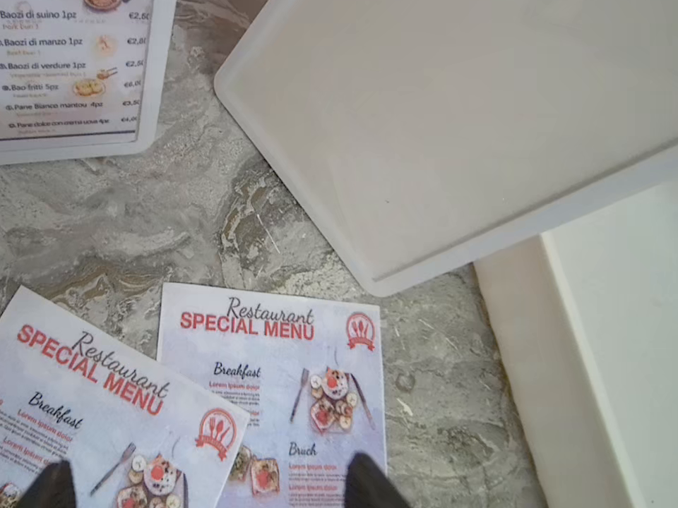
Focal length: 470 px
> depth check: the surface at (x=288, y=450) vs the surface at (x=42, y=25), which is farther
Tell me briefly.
It would be the surface at (x=288, y=450).
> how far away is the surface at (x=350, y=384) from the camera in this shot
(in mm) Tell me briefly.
Somewhere near 298 mm.
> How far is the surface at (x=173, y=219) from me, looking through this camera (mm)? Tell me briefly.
Somewhere near 260 mm.
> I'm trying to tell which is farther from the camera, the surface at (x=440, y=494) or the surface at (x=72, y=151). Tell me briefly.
The surface at (x=440, y=494) sits farther back.
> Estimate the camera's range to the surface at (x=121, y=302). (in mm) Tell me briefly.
I'd estimate 239 mm.
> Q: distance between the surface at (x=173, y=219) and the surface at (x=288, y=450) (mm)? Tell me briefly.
135 mm
